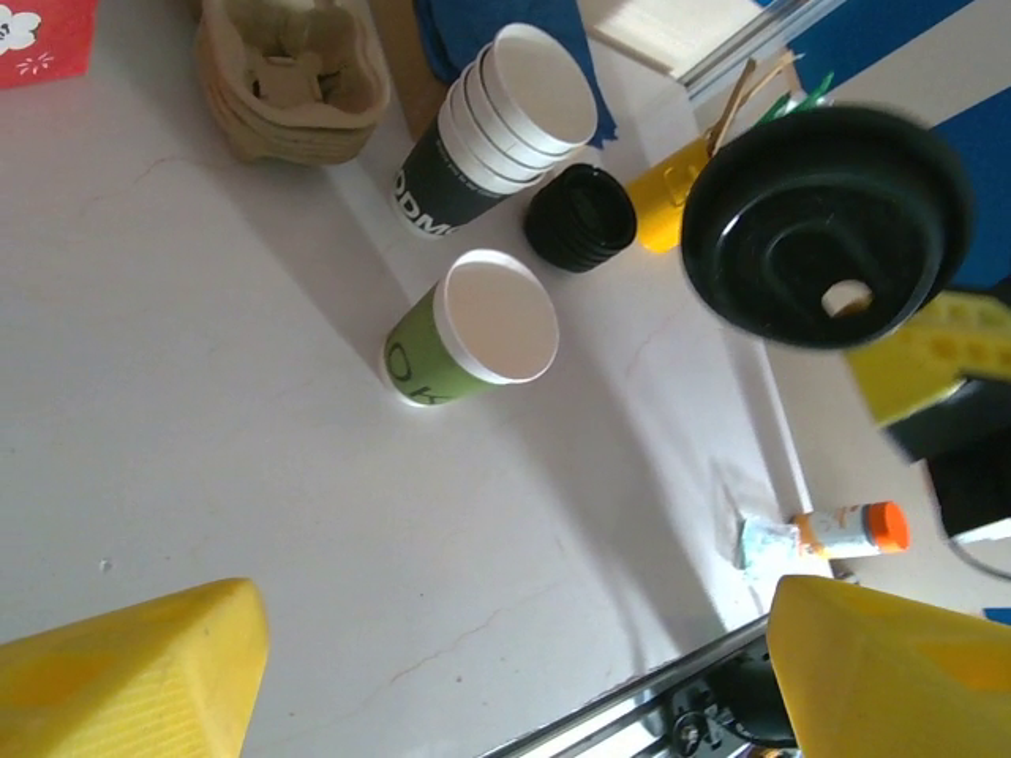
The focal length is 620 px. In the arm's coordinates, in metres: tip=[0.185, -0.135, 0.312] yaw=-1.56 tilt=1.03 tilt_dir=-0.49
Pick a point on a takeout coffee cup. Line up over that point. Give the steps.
Takeout coffee cup: at (466, 332)
Spot straight below the gripper: (144, 635)
Error right in the picture: about 0.117 m
Error up in the picture: about 0.162 m
Picture right, in the arm's axes = (cos(yaw), sin(yaw)) = (cos(-1.56), sin(-1.56)) = (0.011, -1.000)
Picture up, in the arm's axes = (-sin(yaw), cos(yaw)) = (1.000, 0.011)
Move = error right * picture right + error up * picture up = 0.117 * (0.011, -1.000) + 0.162 * (1.000, 0.011) = (0.163, -0.115) m
Target = tip + move = (0.185, -0.135) + (0.163, -0.115) = (0.348, -0.250) m
Length of the move = sqrt(0.163^2 + (-0.115)^2) = 0.199 m
Lined up to begin with (within 0.02 m)? 0.199 >= 0.02, so no
